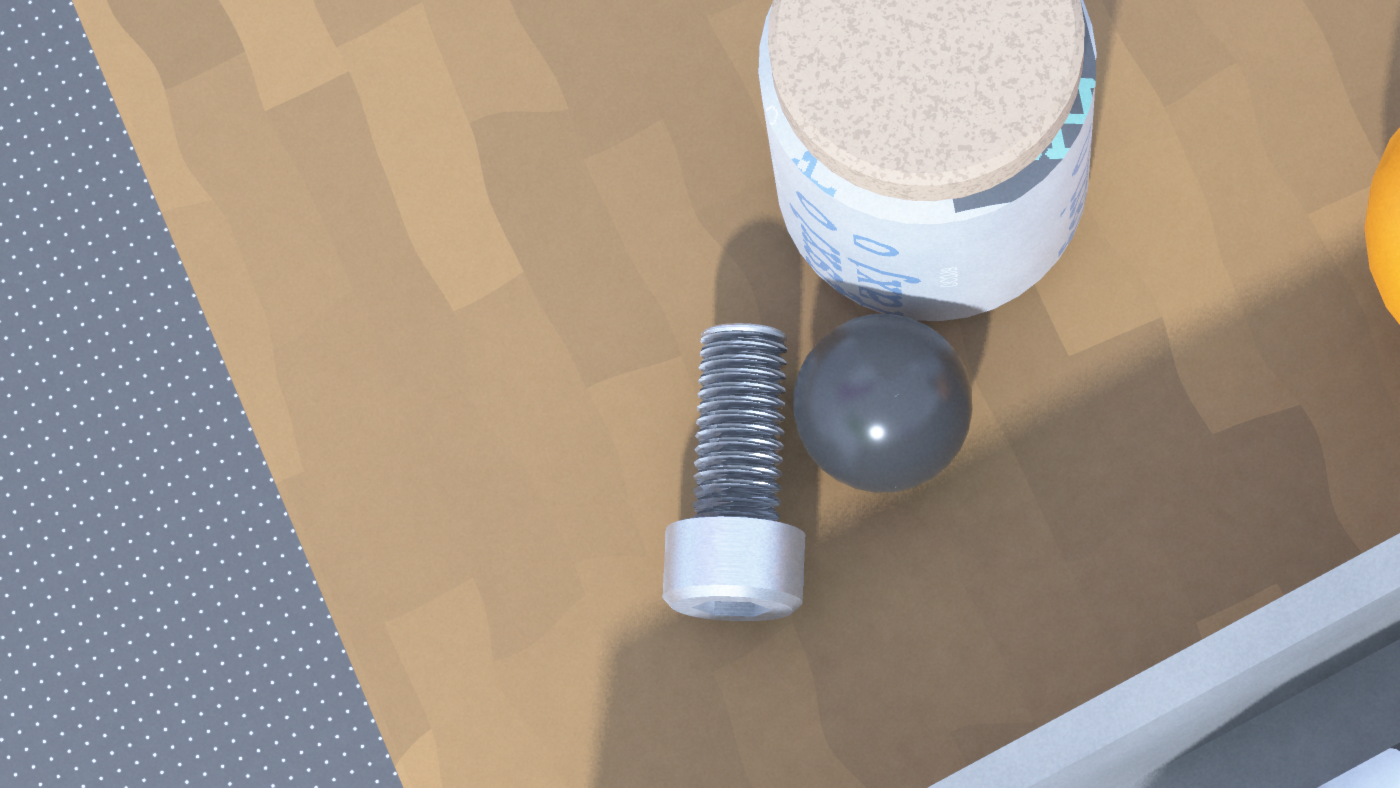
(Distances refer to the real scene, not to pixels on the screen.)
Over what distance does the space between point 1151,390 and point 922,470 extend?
6.2cm

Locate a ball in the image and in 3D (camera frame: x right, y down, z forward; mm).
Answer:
(883,403), at (40, 2, 954)

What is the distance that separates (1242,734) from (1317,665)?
32 mm

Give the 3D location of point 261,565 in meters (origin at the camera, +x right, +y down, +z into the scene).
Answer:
(-0.189, 0.074, 1.899)

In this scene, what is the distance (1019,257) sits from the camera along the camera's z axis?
96.3 centimetres

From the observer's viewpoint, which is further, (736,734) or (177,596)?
(177,596)

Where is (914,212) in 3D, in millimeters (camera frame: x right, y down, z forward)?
(45, -38, 918)

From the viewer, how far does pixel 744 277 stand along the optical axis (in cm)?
100.4

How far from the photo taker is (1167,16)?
1.014m

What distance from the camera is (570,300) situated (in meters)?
1.006

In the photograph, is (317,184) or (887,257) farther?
(317,184)

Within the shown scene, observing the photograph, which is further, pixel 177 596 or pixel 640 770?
pixel 177 596

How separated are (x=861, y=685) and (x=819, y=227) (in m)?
0.104

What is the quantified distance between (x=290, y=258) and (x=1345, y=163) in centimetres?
24.3

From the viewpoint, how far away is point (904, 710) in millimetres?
977

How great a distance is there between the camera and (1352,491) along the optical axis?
3.225 feet

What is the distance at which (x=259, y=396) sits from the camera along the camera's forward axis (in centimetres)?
100.5

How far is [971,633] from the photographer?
0.980 m
